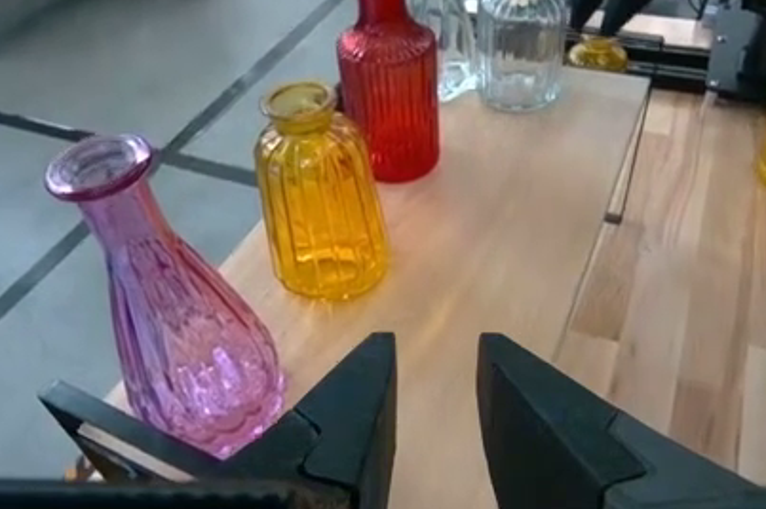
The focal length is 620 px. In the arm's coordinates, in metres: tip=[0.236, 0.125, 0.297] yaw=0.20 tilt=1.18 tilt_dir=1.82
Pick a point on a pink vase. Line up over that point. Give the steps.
Pink vase: at (166, 304)
Where the gripper would land: below the image
Gap right in the image ≈ -0.103 m
Gap up in the image ≈ 0.088 m
Image right, in the arm's axes = (cos(yaw), sin(yaw)) = (cos(0.20), sin(0.20)) = (0.980, 0.199)
Image up, in the arm's axes = (-sin(yaw), cos(yaw)) = (-0.199, 0.980)
Move = gap right × image right + gap up × image up = -0.103 × (0.980, 0.199) + 0.088 × (-0.199, 0.980) = (-0.118, 0.066) m
New position = tip + move = (0.236, 0.125) + (-0.118, 0.066) = (0.118, 0.191) m
Distance to move = √((-0.118)² + 0.066²) = 0.135 m
Lined up before moving (within 0.02 m)? 0.135 ≥ 0.02, so no
